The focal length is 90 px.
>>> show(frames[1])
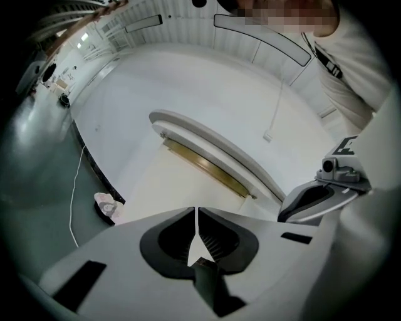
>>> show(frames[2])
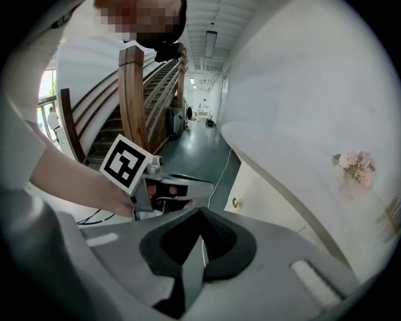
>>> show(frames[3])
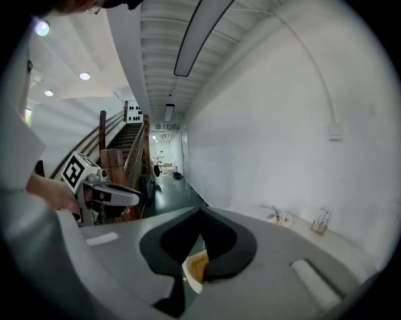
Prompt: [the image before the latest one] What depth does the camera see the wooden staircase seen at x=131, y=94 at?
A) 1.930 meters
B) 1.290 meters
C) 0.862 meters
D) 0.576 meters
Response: D

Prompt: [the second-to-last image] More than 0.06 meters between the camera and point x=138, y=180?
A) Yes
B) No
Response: A

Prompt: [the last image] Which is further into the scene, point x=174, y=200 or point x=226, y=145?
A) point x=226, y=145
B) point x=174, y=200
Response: B

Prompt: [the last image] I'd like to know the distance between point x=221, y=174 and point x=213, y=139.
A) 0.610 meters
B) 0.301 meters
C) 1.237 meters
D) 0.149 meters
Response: A

